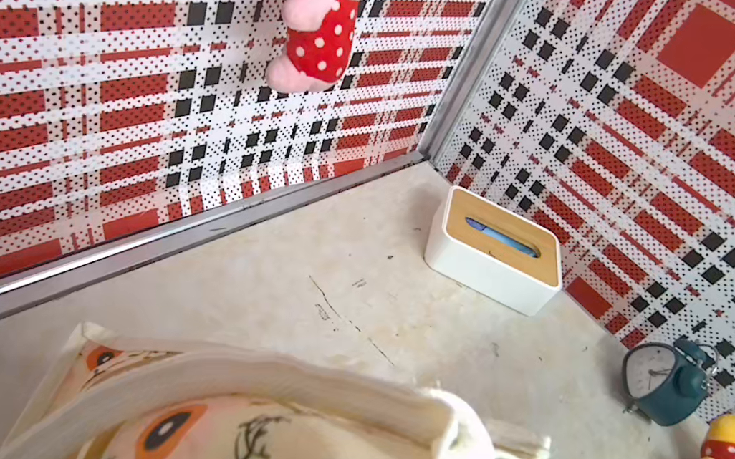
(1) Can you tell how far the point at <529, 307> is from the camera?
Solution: 69.4cm
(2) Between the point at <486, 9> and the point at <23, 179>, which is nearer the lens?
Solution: the point at <23, 179>
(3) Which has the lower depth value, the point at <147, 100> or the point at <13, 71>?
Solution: the point at <13, 71>
